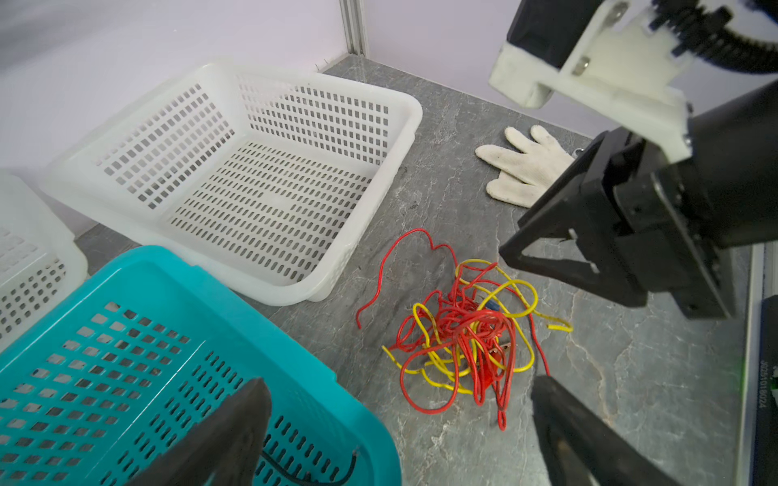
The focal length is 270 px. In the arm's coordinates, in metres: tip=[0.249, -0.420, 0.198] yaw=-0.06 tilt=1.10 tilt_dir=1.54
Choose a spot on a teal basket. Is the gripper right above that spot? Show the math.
Teal basket: pixel (133, 360)
Where the gripper would land: (403, 431)
Gap right in the image ≈ -0.229 m
Gap up in the image ≈ 0.049 m
Image right, in the arm's axes = (cos(yaw), sin(yaw)) = (cos(-0.06), sin(-0.06)) = (0.998, -0.060)
Image up, in the arm's axes = (-sin(yaw), cos(yaw)) = (0.060, 0.998)
Move = gap right × image right + gap up × image up = -0.229 × (0.998, -0.060) + 0.049 × (0.060, 0.998) = (-0.226, 0.063) m
New position = tip + move = (0.249, -0.420) + (-0.226, 0.063) = (0.023, -0.357) m
Distance to move = √((-0.226)² + 0.063²) = 0.235 m
Lined up (within 0.02 m)? 0.235 ≥ 0.02, so no
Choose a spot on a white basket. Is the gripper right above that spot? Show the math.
White basket: pixel (241, 171)
Where the gripper would land: (403, 431)
Gap right in the image ≈ -0.235 m
Gap up in the image ≈ 0.312 m
Image right, in the arm's axes = (cos(yaw), sin(yaw)) = (cos(-0.06), sin(-0.06)) = (0.998, -0.060)
Image up, in the arm's axes = (-sin(yaw), cos(yaw)) = (0.060, 0.998)
Move = gap right × image right + gap up × image up = -0.235 × (0.998, -0.060) + 0.312 × (0.060, 0.998) = (-0.216, 0.325) m
New position = tip + move = (0.249, -0.420) + (-0.216, 0.325) = (0.033, -0.095) m
Distance to move = √((-0.216)² + 0.325²) = 0.390 m
Lined up (within 0.02 m)? 0.390 ≥ 0.02, so no
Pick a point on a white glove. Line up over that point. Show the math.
White glove: pixel (536, 166)
Where the gripper would land: (403, 431)
Gap right in the image ≈ 0.191 m
Gap up in the image ≈ 0.279 m
Image right, in the arm's axes = (cos(yaw), sin(yaw)) = (cos(-0.06), sin(-0.06)) = (0.998, -0.060)
Image up, in the arm's axes = (-sin(yaw), cos(yaw)) = (0.060, 0.998)
Move = gap right × image right + gap up × image up = 0.191 × (0.998, -0.060) + 0.279 × (0.060, 0.998) = (0.207, 0.267) m
New position = tip + move = (0.249, -0.420) + (0.207, 0.267) = (0.456, -0.153) m
Distance to move = √(0.207² + 0.267²) = 0.338 m
Lined up already (within 0.02 m)? 0.338 ≥ 0.02, so no
